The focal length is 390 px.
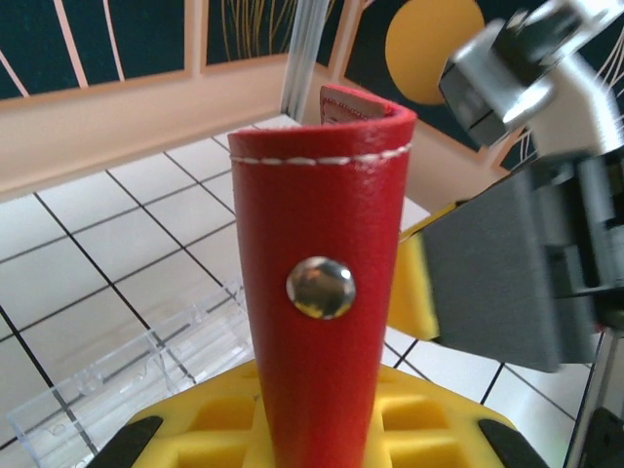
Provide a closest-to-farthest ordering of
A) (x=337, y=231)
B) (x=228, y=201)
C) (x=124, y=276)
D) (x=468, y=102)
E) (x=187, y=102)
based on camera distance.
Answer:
(x=337, y=231) → (x=468, y=102) → (x=124, y=276) → (x=228, y=201) → (x=187, y=102)

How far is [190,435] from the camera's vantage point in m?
0.059

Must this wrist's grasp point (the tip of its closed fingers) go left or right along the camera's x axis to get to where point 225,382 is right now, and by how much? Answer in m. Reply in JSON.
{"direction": "left", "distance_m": 0.018}

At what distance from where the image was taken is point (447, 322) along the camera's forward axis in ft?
0.387

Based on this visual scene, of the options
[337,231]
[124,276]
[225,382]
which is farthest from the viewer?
[124,276]

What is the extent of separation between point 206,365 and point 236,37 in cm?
55.9

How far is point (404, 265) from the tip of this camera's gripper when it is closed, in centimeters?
4.7

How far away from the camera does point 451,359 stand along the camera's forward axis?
1.595ft

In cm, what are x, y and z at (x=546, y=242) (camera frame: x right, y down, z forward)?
(7.1, 0.2, 11.5)

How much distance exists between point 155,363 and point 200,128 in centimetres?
48.0

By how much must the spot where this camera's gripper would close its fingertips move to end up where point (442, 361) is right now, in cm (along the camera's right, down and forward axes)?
(16.4, 12.3, 38.8)

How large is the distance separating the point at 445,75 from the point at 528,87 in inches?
1.69

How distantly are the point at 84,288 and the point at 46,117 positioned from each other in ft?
0.839

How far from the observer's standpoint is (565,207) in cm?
11.9

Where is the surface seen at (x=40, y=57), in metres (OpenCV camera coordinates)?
(-0.336, -0.223, 0.475)

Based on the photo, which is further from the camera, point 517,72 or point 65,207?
point 65,207

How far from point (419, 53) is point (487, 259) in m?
0.658

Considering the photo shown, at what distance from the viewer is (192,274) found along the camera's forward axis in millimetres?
489

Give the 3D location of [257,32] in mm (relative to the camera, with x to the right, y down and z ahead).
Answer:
(-96, -376, 707)

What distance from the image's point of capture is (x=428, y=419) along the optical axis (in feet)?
0.224

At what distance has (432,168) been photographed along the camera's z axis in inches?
28.87

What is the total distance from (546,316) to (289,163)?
102 mm

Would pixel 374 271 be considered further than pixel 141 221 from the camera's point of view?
No

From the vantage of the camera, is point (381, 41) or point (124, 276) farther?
point (381, 41)

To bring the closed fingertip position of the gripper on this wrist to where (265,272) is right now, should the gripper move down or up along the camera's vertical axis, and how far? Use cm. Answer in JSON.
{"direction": "up", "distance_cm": 3.0}

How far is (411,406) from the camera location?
0.229 feet

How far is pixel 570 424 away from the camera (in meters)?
0.458
